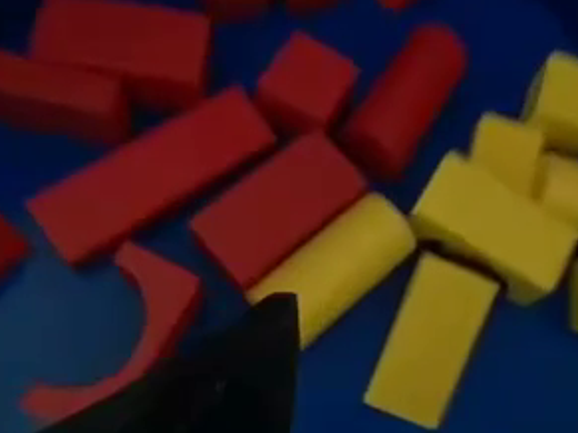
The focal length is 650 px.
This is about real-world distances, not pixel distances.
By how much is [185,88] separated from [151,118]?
0.03m

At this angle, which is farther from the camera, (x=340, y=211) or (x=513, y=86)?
(x=513, y=86)

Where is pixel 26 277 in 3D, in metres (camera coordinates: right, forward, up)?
(-0.094, 0.252, -0.022)

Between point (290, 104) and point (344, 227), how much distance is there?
2.04 inches

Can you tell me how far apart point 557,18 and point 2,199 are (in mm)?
248

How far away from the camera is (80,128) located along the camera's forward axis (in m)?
0.26

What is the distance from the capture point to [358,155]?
259 millimetres

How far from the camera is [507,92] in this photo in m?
0.28

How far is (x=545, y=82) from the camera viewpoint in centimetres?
25.0

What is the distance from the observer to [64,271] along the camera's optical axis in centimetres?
25.3

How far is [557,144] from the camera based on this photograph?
0.854 ft

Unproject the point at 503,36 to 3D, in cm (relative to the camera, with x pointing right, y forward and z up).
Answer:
(10.0, 28.8, 8.4)

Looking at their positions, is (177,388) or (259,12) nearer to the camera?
(177,388)

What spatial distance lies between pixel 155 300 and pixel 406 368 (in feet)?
0.30

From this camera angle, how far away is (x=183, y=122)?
25.5 cm

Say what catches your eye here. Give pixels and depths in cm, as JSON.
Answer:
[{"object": "yellow block", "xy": [433, 336], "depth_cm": 23.3}]

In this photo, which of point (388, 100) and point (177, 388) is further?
point (388, 100)

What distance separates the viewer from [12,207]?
0.852 feet
